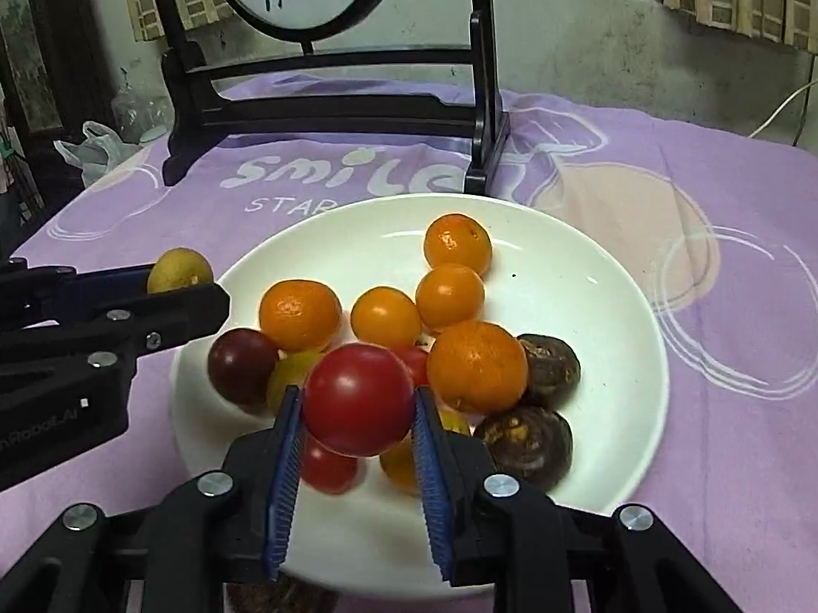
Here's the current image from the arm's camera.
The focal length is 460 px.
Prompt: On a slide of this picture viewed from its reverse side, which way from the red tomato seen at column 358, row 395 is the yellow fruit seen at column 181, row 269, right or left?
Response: right

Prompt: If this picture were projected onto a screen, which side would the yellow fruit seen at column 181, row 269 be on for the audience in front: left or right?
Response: left

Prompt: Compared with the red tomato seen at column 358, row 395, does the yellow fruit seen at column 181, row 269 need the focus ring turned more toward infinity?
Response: yes

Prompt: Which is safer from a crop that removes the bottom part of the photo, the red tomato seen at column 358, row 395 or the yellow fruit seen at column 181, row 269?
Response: the yellow fruit

